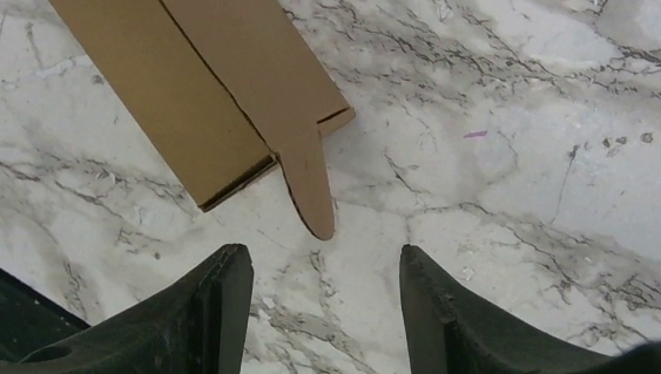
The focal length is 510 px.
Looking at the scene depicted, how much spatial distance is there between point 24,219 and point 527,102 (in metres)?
0.309

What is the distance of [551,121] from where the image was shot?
0.842 feet

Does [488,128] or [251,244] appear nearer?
[488,128]

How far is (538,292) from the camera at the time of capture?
276 mm

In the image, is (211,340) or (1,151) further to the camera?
(1,151)

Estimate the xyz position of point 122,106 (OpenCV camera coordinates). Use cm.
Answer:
(-12.0, -4.7, 29.6)

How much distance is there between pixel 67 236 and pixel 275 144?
213 mm

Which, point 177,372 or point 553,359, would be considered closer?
point 553,359

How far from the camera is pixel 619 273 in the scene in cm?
26.6

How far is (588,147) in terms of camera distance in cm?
25.6

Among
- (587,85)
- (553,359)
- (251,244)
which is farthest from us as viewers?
(251,244)

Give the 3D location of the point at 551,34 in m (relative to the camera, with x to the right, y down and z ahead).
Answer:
(0.109, -0.075, 0.248)

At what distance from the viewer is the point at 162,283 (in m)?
0.316

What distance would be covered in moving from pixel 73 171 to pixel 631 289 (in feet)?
1.069

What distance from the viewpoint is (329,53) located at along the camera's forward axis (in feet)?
0.883

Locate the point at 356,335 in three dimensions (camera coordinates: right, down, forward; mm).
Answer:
(15, 88, 301)

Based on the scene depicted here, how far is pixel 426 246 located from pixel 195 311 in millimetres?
201

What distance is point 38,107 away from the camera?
30.6cm

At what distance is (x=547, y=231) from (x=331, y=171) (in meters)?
0.120

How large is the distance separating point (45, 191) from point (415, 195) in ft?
0.742

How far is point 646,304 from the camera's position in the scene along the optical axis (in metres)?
0.267

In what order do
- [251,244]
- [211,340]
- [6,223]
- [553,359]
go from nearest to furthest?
[553,359], [211,340], [251,244], [6,223]

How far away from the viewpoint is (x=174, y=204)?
0.996 ft
